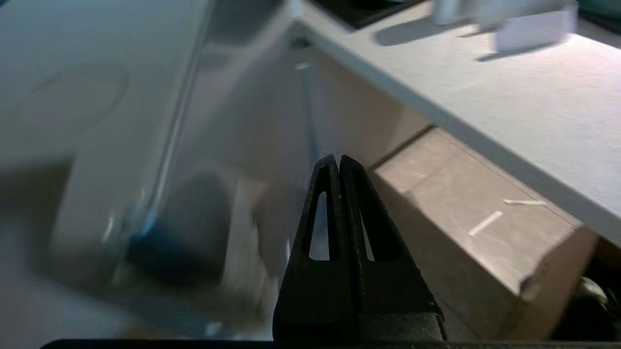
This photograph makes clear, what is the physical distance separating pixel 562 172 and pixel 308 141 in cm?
59.5

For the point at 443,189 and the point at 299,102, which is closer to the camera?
the point at 299,102

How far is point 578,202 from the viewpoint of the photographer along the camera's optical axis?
0.389 m

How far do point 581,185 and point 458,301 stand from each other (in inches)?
33.94

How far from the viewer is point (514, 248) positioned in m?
1.201

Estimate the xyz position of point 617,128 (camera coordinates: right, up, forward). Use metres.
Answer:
(0.444, 0.064, 0.443)

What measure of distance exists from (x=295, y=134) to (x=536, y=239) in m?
1.071

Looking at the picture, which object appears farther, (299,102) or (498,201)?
(498,201)

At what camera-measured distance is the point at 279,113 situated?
0.751 metres

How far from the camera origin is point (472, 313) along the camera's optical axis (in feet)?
3.546

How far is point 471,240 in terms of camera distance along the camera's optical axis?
1238mm

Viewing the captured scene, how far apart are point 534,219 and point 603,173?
40.79 inches

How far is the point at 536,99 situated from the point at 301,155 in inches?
21.78

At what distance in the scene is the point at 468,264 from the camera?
1.180m

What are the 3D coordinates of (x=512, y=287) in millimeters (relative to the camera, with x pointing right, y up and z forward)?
(739, -414, 1120)

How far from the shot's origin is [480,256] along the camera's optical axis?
3.923ft

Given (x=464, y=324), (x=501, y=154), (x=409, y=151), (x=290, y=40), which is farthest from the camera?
(x=409, y=151)

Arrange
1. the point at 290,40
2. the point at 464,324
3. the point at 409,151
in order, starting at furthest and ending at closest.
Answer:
1. the point at 409,151
2. the point at 464,324
3. the point at 290,40

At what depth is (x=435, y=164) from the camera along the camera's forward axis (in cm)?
147.3

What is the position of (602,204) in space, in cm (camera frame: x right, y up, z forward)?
(35.9, -3.9, 37.6)

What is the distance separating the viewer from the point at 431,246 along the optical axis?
48.70 inches

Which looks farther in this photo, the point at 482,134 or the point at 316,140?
the point at 316,140

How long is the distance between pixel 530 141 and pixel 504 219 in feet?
3.267
